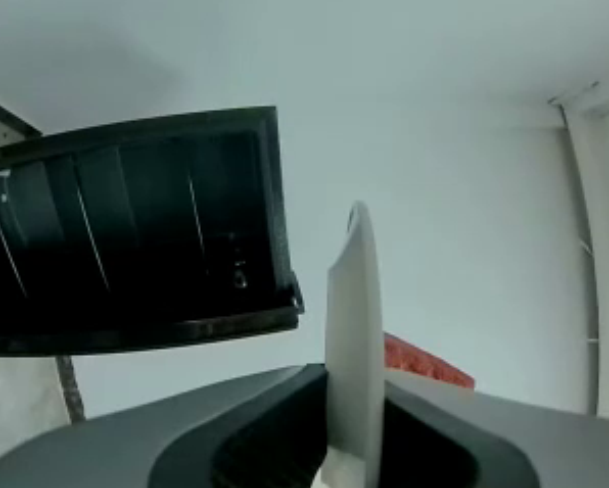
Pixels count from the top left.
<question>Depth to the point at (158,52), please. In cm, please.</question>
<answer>around 79 centimetres</answer>
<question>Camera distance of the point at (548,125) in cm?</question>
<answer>around 144 centimetres</answer>
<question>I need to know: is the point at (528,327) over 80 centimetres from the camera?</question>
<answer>yes</answer>
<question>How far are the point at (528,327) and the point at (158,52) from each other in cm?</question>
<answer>around 212 centimetres</answer>
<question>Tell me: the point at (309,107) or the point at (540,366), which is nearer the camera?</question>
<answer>the point at (309,107)</answer>
